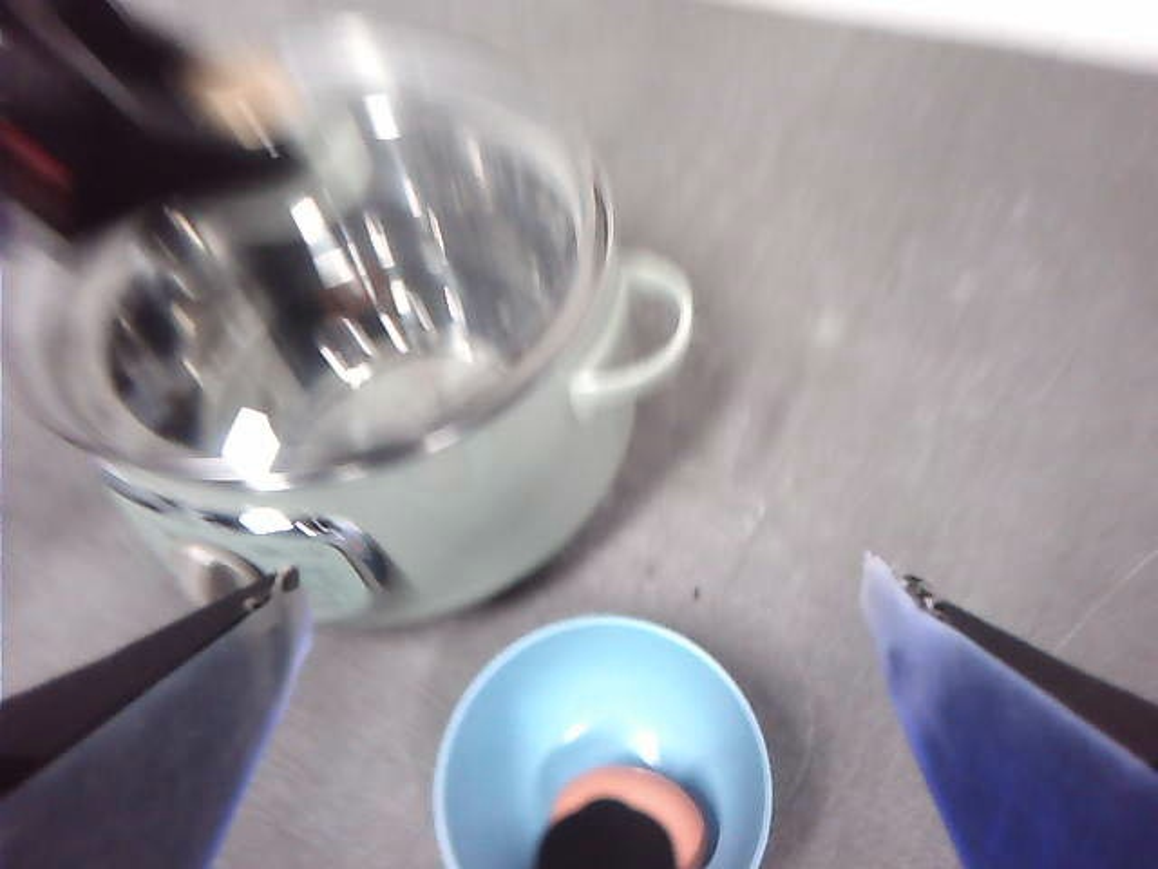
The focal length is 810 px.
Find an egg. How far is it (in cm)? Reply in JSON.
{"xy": [635, 804], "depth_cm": 30.4}
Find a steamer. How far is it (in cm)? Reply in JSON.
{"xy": [491, 491], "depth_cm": 31.6}
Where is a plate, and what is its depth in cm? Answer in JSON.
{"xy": [491, 725], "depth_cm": 32.2}
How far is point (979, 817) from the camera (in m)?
0.101
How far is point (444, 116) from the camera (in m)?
0.386
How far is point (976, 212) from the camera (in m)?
0.534
